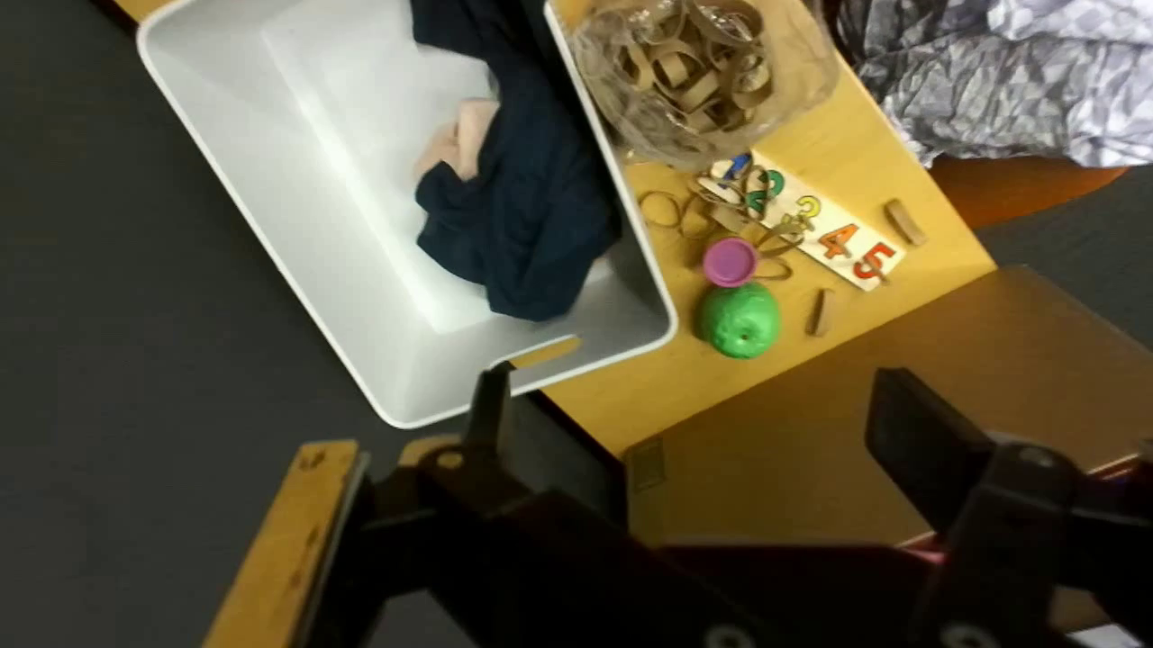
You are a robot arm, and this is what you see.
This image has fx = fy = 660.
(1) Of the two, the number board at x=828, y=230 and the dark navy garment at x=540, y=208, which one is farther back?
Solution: number board
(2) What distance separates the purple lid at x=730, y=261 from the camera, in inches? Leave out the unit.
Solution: 24.8
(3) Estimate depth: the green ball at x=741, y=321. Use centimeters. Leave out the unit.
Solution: 64.1
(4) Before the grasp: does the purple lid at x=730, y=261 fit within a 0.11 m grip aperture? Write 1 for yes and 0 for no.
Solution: 1
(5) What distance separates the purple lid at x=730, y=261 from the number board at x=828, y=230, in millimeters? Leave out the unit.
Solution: 110
